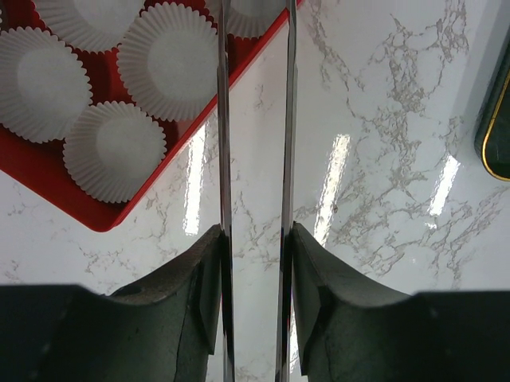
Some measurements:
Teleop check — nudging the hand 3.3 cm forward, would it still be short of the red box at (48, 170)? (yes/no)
Yes.
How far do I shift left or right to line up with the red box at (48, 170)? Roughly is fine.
15 cm to the left.
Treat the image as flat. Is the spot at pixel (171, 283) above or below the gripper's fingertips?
Below.
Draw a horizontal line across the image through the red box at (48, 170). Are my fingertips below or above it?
Below.
